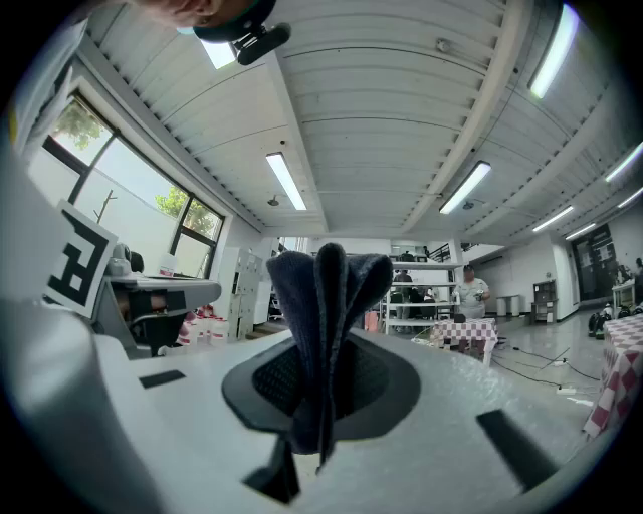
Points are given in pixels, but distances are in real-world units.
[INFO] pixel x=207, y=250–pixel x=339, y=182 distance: 298 centimeters.
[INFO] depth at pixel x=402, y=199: 251 centimeters.
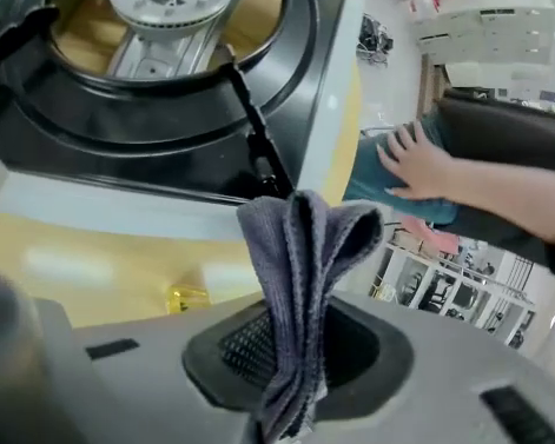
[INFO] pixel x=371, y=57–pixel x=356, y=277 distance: 220 centimeters.
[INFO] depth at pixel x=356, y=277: 194 centimeters.
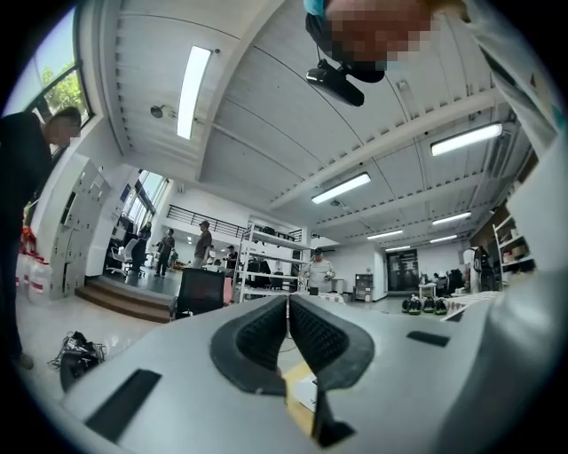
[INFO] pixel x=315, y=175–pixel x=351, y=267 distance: 504 centimeters.
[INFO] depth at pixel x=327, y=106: 123 centimeters.
